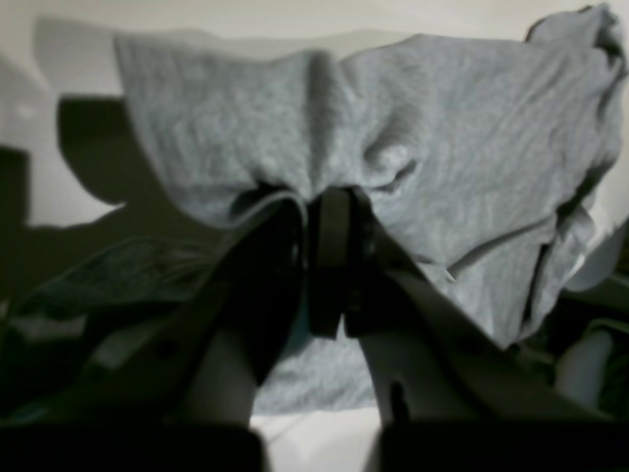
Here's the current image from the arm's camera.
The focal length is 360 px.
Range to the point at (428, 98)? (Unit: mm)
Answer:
268 mm
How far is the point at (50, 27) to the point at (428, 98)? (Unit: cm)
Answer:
23.2 cm
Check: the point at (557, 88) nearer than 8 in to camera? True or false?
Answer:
false
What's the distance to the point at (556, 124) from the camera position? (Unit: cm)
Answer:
39.3 cm
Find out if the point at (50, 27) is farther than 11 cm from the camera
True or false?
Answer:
true
